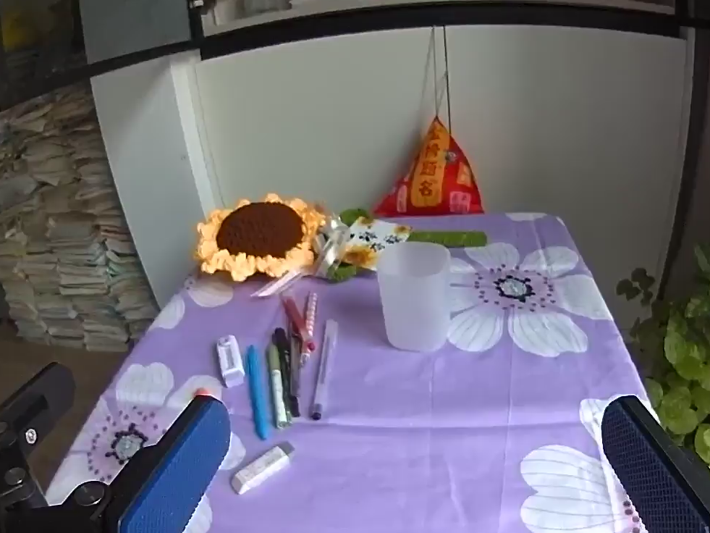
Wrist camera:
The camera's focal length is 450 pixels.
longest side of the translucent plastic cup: 112 mm
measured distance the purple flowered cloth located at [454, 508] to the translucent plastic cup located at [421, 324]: 189 mm
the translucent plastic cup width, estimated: 68 mm
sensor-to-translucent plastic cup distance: 445 mm
